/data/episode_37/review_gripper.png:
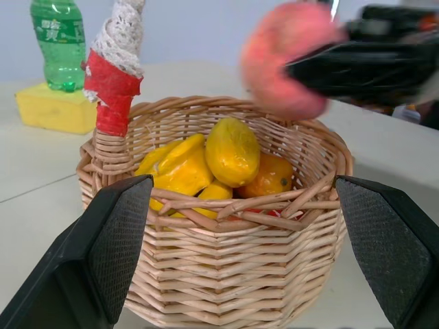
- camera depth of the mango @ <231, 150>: 9 in
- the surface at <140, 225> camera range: 4 in
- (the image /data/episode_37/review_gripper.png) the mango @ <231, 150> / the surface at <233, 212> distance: 4 in
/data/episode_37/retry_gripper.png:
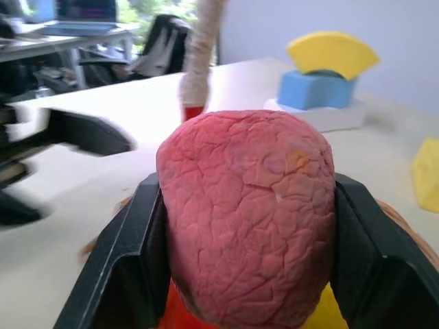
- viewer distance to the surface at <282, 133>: 3 in
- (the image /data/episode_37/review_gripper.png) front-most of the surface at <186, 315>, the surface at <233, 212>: the surface at <233, 212>
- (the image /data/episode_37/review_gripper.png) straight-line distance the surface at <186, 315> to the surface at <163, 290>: 1 in
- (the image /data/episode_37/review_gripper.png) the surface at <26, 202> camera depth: 10 in
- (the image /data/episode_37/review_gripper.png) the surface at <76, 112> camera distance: 15 in
